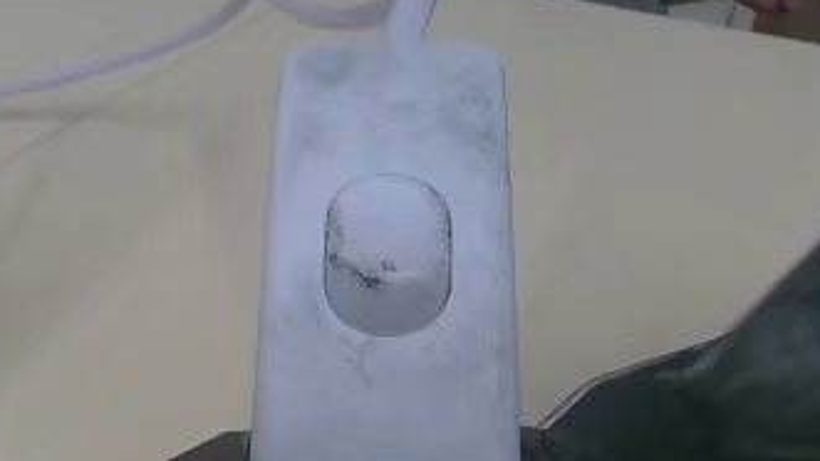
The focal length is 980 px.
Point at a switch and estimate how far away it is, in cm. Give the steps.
Position in the image: (390, 311)
Opposite edges: (325, 255), (449, 255)
Apparent size = 449 - 325 = 124 px
Physical size ~ 1.1 cm
Depth = focal length * physical size / apparent size = 980 * 1.1 / 124 = 8.7 cm
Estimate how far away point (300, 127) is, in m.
0.097
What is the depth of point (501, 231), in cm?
9.2
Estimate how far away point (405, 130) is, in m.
0.095
